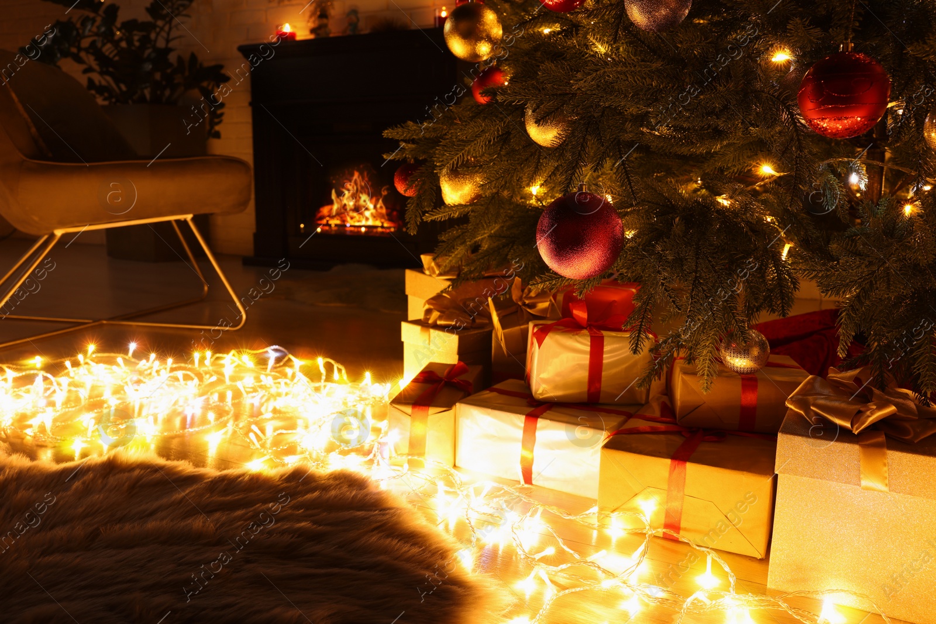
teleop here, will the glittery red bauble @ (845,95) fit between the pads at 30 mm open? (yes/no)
No

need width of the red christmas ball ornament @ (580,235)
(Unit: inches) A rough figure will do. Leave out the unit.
3

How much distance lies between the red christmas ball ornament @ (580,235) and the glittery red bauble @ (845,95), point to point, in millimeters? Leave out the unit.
250

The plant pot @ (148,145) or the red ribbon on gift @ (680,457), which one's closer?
red ribbon on gift

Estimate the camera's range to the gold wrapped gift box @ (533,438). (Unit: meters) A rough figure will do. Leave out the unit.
1.11

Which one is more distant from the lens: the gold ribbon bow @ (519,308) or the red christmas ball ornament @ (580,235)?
gold ribbon bow

